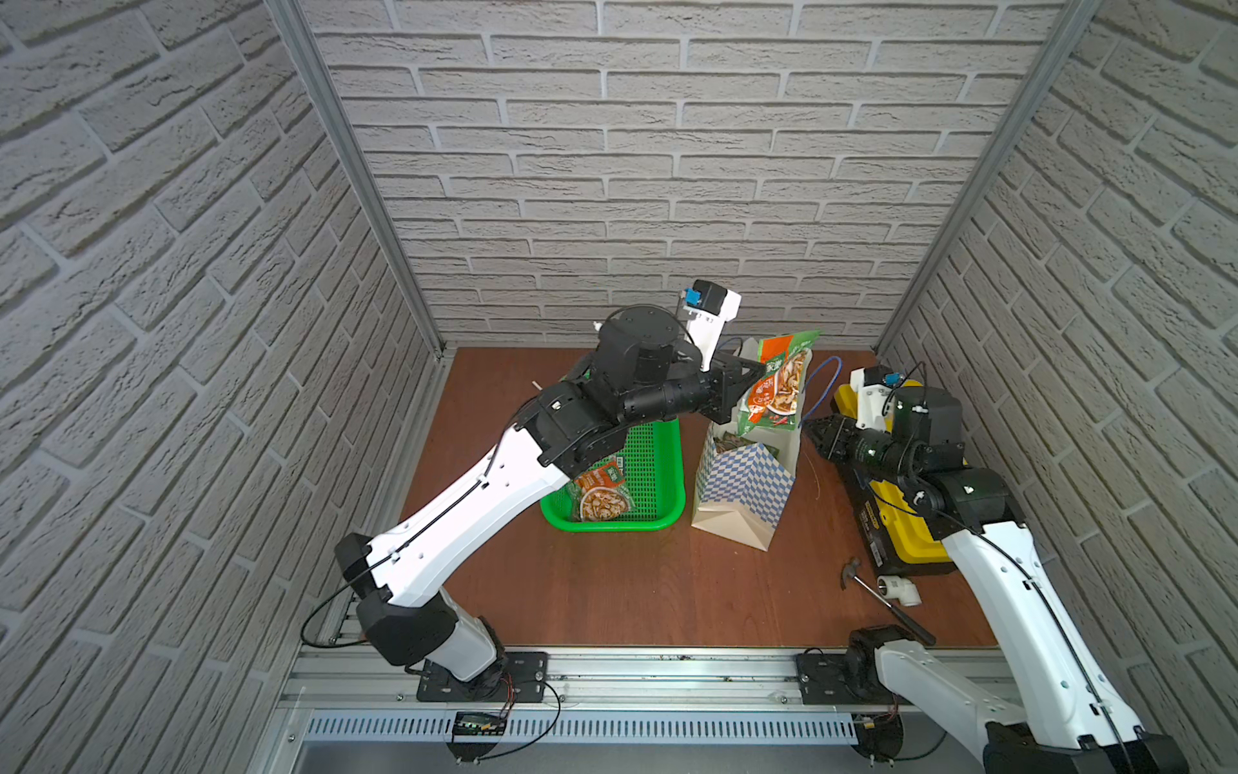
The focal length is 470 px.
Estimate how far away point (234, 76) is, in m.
0.627
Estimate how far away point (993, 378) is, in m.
0.881
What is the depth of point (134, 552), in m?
0.509
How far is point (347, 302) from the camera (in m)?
0.884
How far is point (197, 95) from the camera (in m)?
0.567
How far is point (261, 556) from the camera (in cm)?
68.6
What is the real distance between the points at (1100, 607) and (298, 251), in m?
1.334
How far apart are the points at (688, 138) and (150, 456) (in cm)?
90.6
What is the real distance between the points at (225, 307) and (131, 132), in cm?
20.4
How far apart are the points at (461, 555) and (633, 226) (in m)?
0.781
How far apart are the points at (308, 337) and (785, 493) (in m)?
0.816
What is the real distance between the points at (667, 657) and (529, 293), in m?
0.835
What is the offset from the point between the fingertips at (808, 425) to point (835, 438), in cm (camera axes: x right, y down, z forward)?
-0.4, 0.9, -11.2
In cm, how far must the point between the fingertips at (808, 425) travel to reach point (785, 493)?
11.3
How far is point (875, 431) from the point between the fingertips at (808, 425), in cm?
12.0
